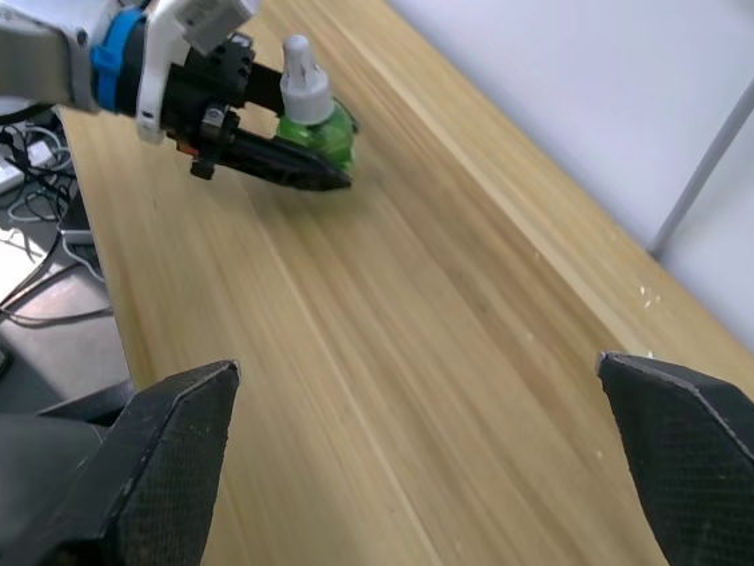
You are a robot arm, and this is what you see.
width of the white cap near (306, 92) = 2.8 cm
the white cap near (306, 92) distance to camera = 30.3 cm
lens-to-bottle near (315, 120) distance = 31.6 cm
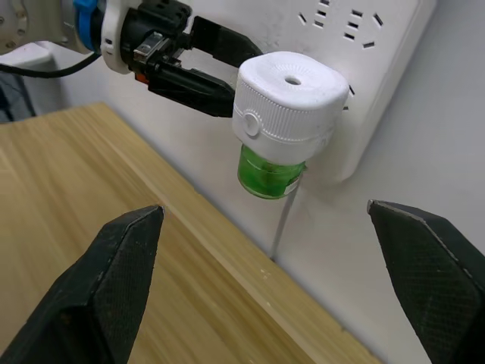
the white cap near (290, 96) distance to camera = 14.7 cm
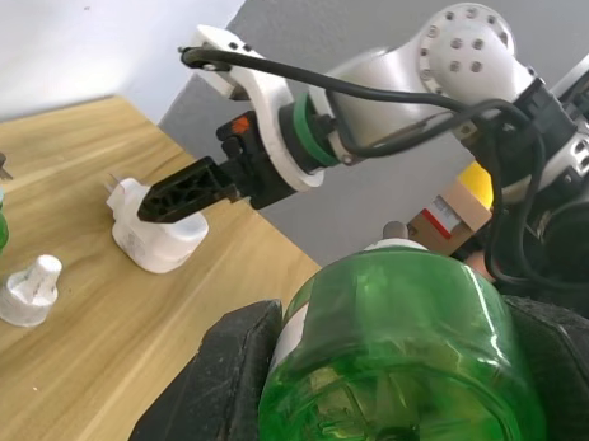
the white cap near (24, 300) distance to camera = 27.7 cm
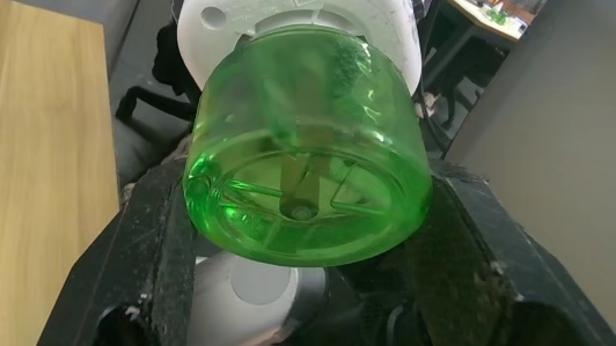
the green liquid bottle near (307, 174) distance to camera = 7.3 cm
